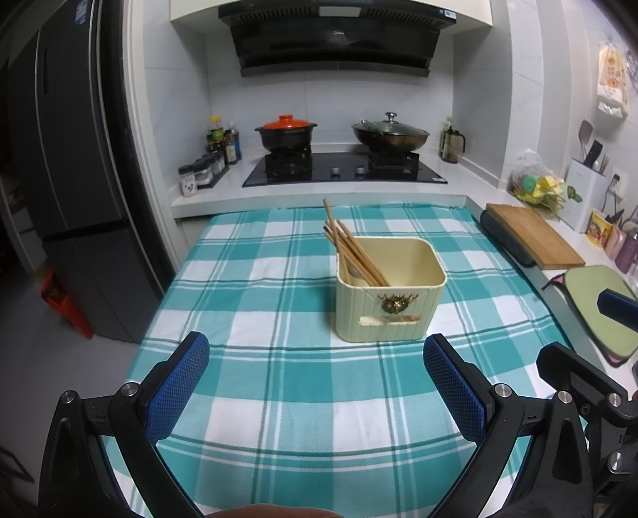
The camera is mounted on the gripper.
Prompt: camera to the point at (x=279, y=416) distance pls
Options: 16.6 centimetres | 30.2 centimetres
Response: 30.2 centimetres

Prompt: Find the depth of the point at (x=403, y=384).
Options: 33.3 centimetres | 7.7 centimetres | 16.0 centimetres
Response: 33.3 centimetres

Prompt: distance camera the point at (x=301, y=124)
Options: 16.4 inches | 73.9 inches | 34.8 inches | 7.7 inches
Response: 34.8 inches

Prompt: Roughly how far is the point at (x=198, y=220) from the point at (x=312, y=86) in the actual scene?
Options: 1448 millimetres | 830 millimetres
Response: 830 millimetres

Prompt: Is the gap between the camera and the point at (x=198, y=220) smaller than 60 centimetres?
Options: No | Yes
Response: No

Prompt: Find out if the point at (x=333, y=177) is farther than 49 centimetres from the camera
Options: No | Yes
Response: Yes

